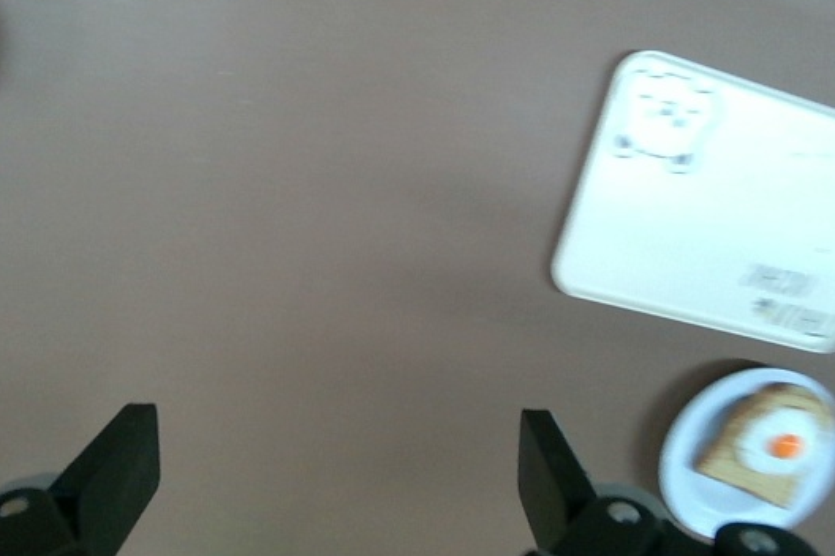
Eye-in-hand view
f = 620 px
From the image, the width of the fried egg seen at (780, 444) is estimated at 10 centimetres.
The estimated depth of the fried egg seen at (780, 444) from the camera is 68 centimetres.
